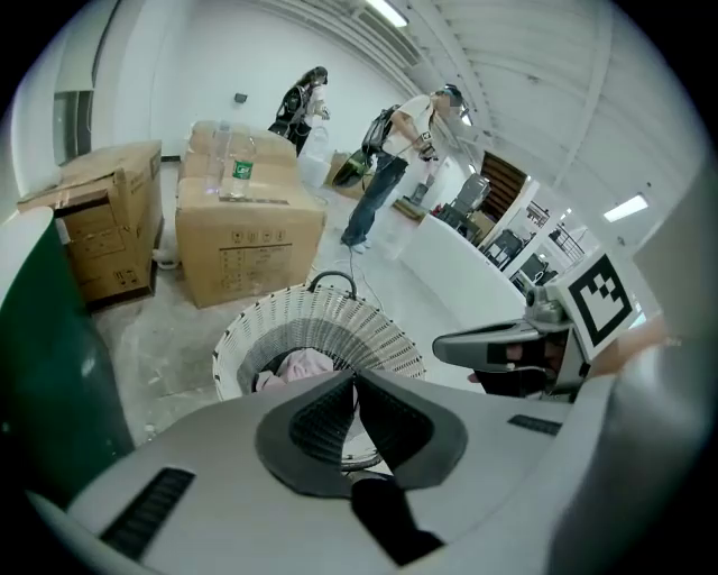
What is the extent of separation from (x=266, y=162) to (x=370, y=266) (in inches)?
41.04

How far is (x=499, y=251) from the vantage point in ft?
8.514

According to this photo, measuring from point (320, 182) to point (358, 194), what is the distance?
28.16 inches

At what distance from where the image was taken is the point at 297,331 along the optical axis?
500 mm

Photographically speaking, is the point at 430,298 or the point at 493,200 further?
the point at 493,200

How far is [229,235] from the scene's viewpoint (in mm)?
452

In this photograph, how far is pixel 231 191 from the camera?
443 millimetres

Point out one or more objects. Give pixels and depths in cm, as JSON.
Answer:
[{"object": "basket", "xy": [376, 327], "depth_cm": 46.4}, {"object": "cloth", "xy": [301, 365], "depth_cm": 50.4}]

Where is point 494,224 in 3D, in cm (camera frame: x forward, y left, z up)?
(283.3, -292.4, 134.0)

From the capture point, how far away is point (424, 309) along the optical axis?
133.0 cm

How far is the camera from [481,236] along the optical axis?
2940mm

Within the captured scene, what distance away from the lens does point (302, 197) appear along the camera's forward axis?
2.205ft

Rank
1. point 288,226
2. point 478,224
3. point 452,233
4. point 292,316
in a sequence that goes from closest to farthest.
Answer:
1. point 292,316
2. point 288,226
3. point 452,233
4. point 478,224

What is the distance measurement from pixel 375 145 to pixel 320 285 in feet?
3.907

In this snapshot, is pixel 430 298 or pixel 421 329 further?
pixel 430 298

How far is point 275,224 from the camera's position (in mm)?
537

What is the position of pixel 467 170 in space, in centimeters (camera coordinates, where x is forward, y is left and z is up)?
(385.2, -332.4, 347.9)

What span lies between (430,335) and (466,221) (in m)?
2.951
